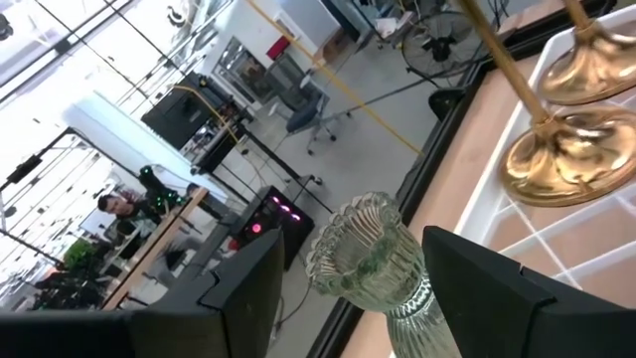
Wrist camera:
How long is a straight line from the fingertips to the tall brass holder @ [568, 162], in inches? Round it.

approx. 5 in

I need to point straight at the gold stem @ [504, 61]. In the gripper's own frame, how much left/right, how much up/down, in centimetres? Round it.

right 7 cm; up 6 cm

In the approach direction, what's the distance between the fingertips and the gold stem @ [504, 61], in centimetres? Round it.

approx. 6 cm

